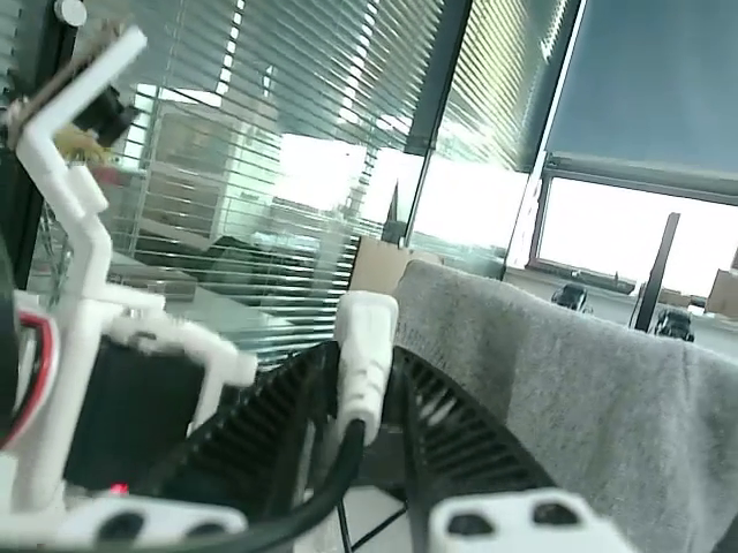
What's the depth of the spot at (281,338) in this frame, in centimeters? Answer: 127.1
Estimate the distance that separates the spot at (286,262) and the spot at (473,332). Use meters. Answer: 0.825
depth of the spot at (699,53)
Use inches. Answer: 85.6
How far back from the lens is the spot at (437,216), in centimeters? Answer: 173.8
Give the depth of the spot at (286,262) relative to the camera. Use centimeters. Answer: 125.0
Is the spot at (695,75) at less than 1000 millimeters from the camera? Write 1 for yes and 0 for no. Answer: 0
